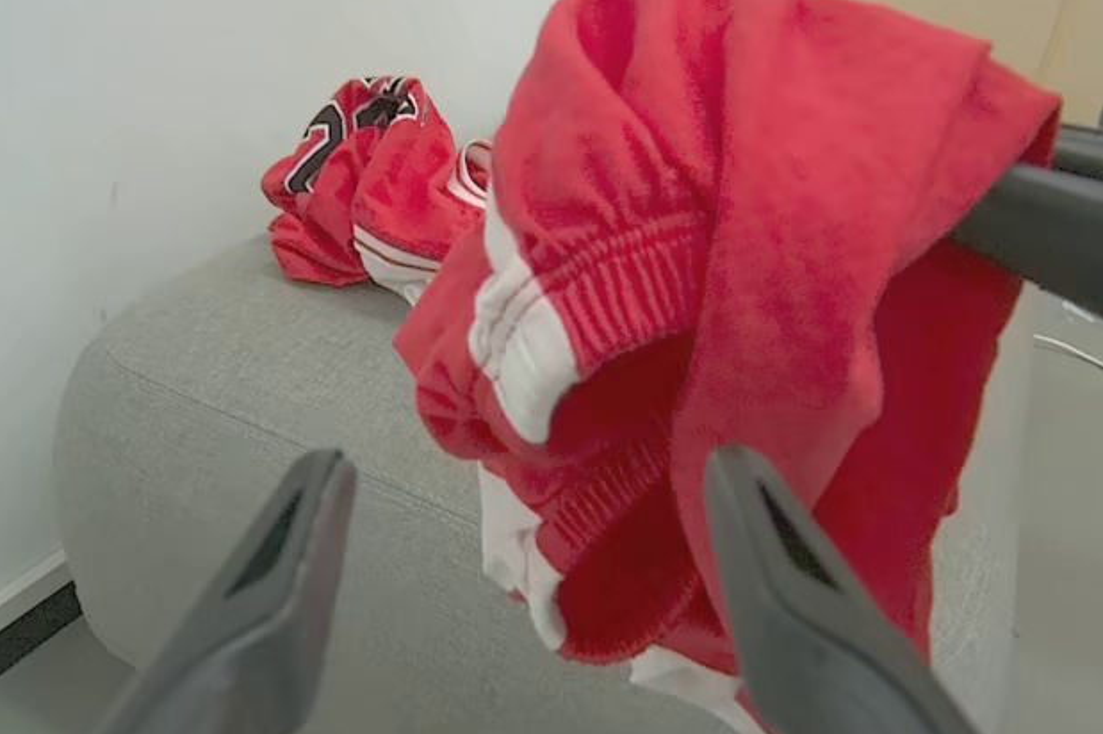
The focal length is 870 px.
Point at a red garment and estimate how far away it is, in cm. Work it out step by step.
Pixel: (375, 191)
Endpoints: (303, 280), (440, 118)
Size in the image = √((440 − 303)² + (280 − 118)²) = 212 px
Real size ≈ 13.2 cm
Distance = focal length × real size ÷ size in the image = 870 × 13.2 ÷ 212 = 54.2 cm
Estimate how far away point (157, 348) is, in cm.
51.5
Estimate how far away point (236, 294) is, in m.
0.54
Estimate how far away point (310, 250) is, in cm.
53.7
